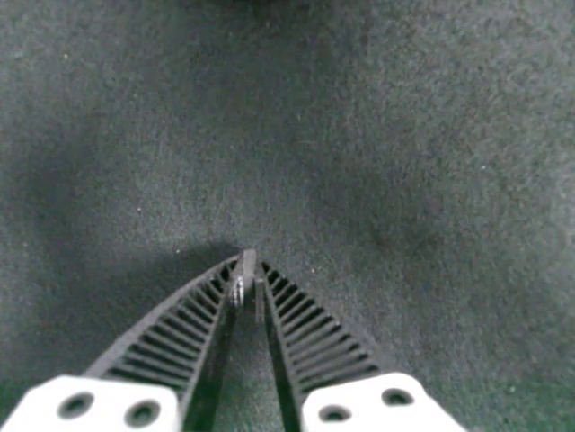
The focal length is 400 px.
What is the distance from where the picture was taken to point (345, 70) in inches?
5.15

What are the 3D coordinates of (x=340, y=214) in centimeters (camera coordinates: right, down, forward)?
(1.7, 0.0, 12.9)

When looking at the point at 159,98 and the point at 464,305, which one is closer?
the point at 464,305

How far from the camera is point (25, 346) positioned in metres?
0.147

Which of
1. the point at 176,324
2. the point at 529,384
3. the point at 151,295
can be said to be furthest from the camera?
the point at 151,295

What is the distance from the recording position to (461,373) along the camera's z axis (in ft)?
0.389

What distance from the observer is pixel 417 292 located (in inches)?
4.81

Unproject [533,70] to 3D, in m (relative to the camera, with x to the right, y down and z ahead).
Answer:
(0.073, -0.042, 0.120)

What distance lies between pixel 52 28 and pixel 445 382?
183 millimetres

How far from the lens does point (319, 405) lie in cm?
7.2

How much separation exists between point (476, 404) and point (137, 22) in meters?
0.167

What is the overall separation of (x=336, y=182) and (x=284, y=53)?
4.6 cm

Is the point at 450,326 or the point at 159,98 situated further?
the point at 159,98

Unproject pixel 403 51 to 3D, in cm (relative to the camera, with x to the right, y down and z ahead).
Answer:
(3.6, -5.1, 12.7)

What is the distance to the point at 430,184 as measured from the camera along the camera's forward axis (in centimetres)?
12.4

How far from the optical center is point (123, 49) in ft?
0.481

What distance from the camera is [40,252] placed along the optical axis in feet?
0.489

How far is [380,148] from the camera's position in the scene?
0.128m

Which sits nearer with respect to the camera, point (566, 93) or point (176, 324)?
point (176, 324)

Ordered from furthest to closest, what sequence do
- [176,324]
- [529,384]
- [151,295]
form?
[151,295]
[529,384]
[176,324]

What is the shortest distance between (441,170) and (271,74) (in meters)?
0.063

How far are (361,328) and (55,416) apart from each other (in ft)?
0.276
